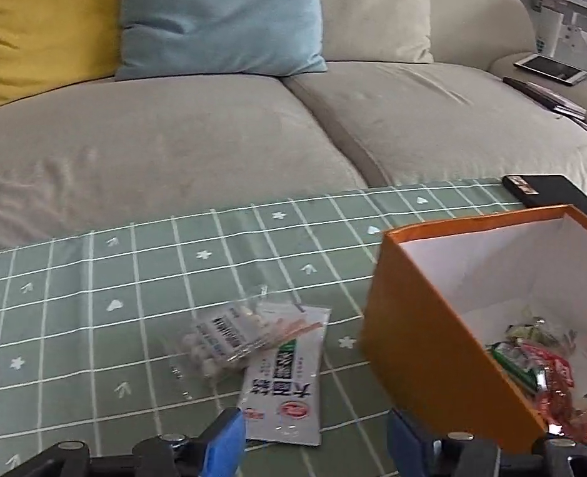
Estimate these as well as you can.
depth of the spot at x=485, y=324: 405 mm
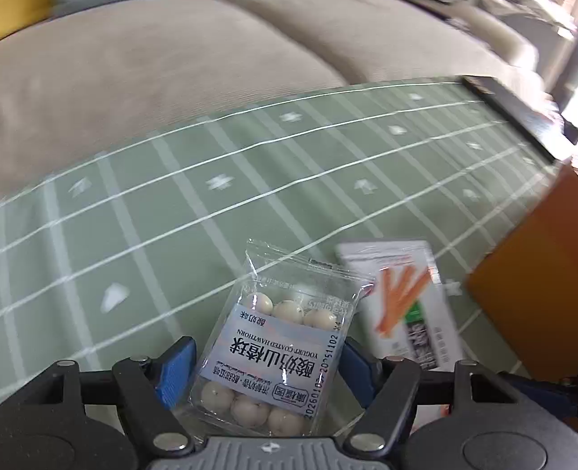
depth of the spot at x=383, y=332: 165 mm
